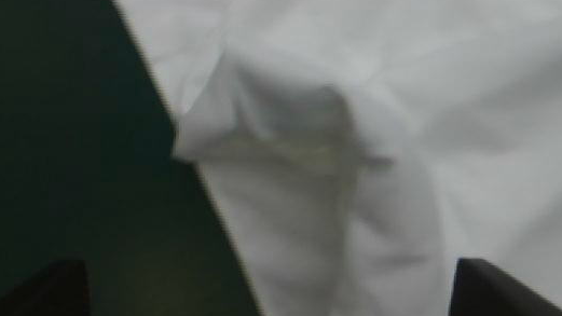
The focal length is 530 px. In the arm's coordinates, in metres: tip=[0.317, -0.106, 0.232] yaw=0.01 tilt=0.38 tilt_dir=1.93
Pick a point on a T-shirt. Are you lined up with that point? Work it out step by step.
T-shirt: at (412, 85)
Where the gripper would land: (313, 213)
Error right in the image ≈ 0.052 m
Error up in the image ≈ 0.063 m
Image right, in the arm's axes = (cos(yaw), sin(yaw)) = (cos(0.01), sin(0.01)) = (1.000, 0.010)
Image up, in the arm's axes = (-sin(yaw), cos(yaw)) = (-0.010, 1.000)
Move = error right * image right + error up * image up = 0.052 * (1.000, 0.010) + 0.063 * (-0.010, 1.000) = (0.051, 0.064) m
Goal = tip + move = (0.317, -0.106) + (0.051, 0.064) = (0.368, -0.042) m
Length of the move = sqrt(0.051^2 + 0.064^2) = 0.082 m
Lined up (within 0.02 m)? 0.082 >= 0.02, so no
